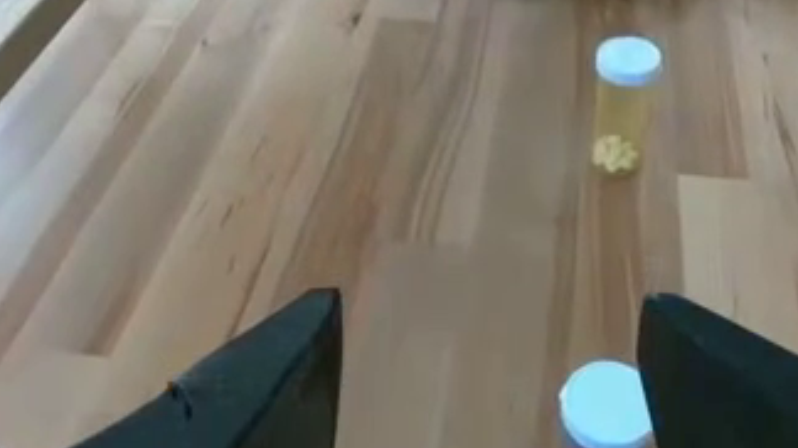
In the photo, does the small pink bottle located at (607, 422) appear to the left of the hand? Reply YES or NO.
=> NO.
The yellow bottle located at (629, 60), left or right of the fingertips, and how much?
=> Right 6.9 cm.
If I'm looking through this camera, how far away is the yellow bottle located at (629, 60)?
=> Roughly 32.9 cm.
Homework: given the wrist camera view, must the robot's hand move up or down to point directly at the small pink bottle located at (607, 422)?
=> Down.
